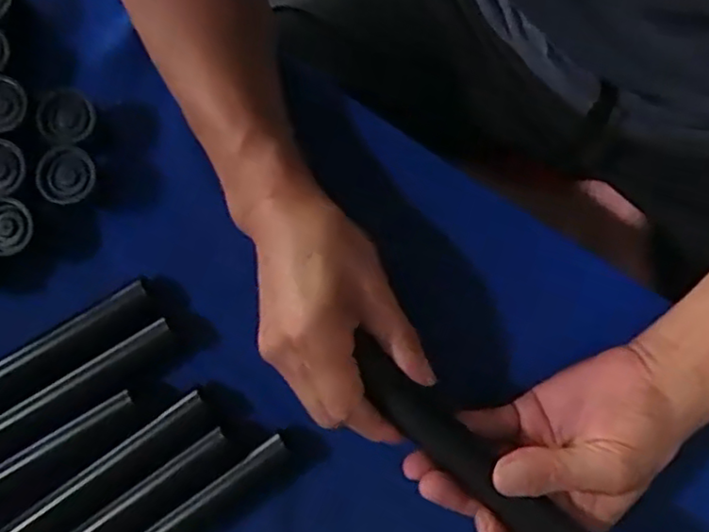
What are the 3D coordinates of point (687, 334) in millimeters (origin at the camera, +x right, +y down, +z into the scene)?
(184, 38, 349)

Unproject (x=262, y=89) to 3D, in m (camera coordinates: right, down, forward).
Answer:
(-0.054, -0.104, 0.382)

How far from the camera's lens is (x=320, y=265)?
12.89 inches

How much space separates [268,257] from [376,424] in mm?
107

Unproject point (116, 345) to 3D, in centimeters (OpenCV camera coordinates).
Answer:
(-14.2, 4.8, 38.9)

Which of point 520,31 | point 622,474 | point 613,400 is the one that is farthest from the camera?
point 520,31

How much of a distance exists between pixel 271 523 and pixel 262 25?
30.4cm

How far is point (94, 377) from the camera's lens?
0.39 m

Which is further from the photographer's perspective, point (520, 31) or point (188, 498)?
point (520, 31)

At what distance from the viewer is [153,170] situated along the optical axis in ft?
1.39

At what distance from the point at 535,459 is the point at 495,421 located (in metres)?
0.05

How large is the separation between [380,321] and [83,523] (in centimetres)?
21.8

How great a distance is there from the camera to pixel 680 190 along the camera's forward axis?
0.49 metres

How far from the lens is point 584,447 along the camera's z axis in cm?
32.2

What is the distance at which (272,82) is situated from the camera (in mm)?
394

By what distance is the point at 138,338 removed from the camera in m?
0.39

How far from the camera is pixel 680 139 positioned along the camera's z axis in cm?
45.1

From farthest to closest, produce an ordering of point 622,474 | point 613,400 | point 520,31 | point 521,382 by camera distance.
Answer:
point 520,31
point 521,382
point 613,400
point 622,474

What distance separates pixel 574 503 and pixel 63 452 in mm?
294

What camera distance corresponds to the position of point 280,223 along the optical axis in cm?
34.8

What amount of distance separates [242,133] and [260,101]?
0.03 m

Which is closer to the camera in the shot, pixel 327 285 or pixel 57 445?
pixel 327 285

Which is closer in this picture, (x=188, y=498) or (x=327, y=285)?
(x=327, y=285)
